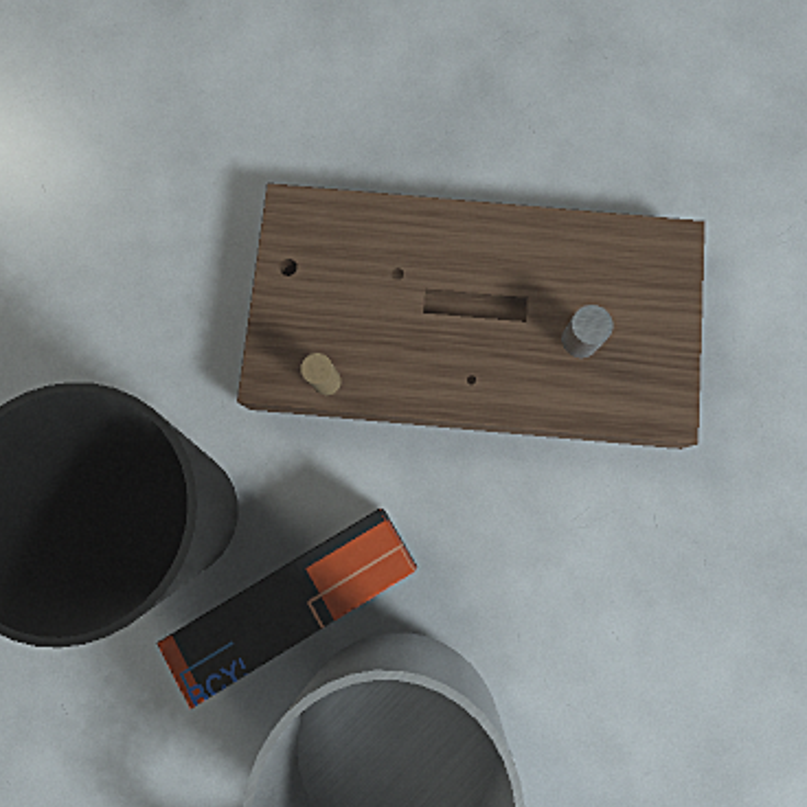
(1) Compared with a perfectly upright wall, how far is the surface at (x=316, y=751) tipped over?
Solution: 90 deg
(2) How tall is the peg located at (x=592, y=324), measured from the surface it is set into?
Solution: 1 inch
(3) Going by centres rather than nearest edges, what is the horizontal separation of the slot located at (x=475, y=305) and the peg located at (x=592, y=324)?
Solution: 2 inches
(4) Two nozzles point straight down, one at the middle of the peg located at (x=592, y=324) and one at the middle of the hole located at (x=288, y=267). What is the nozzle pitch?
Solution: 5 inches
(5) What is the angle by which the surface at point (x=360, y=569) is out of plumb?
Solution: 90 deg
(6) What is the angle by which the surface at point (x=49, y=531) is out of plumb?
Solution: 7 deg
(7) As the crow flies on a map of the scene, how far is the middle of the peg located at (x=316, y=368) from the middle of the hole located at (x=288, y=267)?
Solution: 2 inches
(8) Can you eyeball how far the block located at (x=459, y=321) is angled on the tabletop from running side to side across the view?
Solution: 6 deg
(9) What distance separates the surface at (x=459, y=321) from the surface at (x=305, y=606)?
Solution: 5 inches
